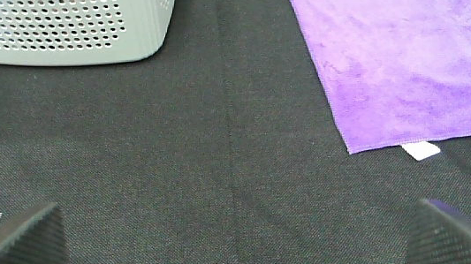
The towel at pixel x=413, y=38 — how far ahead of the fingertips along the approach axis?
Approx. 336mm.
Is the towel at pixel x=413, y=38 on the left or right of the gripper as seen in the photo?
Right.
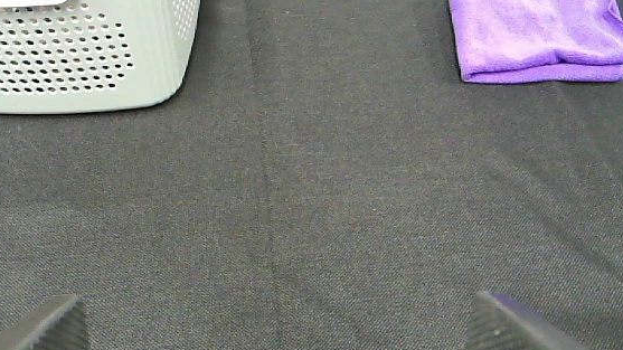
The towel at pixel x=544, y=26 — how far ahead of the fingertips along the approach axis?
Approx. 381mm.
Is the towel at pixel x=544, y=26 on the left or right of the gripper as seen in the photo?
Right.
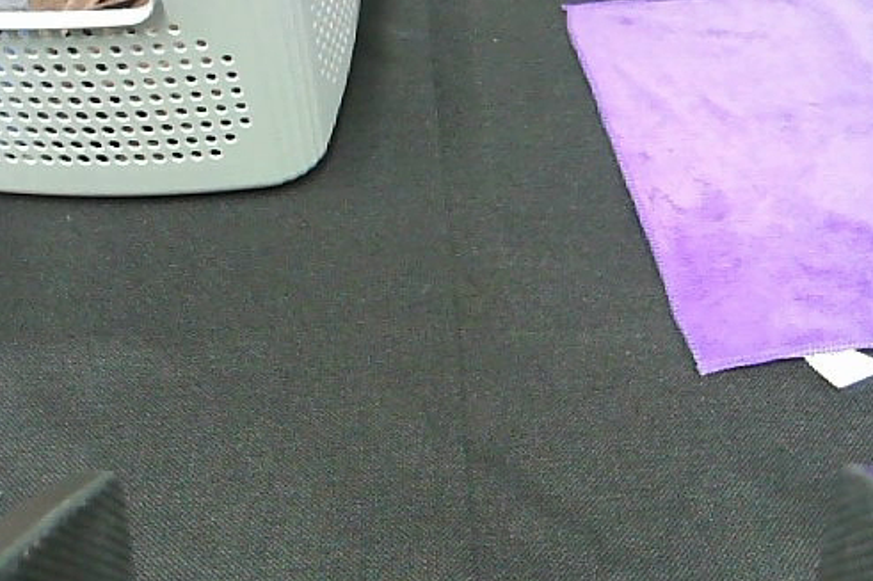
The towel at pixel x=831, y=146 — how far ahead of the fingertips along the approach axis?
Approx. 333mm.
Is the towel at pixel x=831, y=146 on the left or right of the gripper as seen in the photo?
Right.
